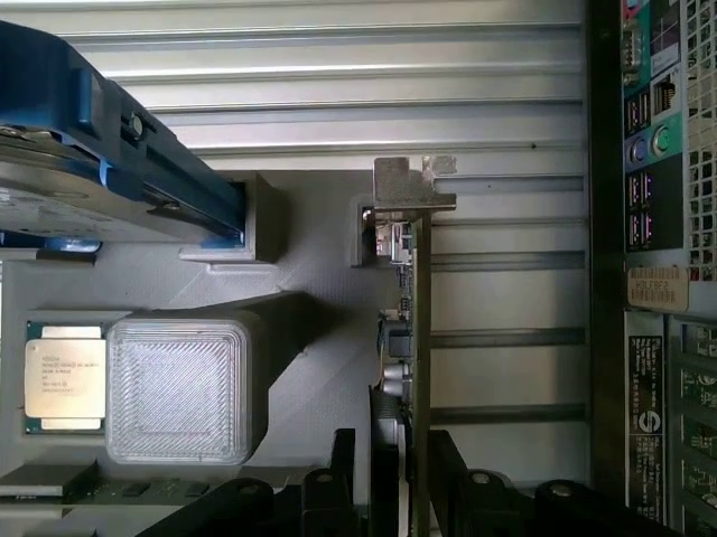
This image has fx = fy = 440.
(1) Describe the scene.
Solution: A black gripper at the bottom holds a circuit card with a metal bracket, seen edge-on. To the left, a grey fixture holds a processor and a drive in a blue caddy, with a grey block-shaped piece rising beside the processor. A ridged metal surface lies behind, and the ports of a computer are along the right edge.
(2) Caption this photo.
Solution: A robot gripper holds a circuit card above a grey fixture of computer parts, beside a computer's rear panel.
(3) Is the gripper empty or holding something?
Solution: Holding something
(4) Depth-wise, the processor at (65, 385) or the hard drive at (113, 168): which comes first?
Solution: hard drive
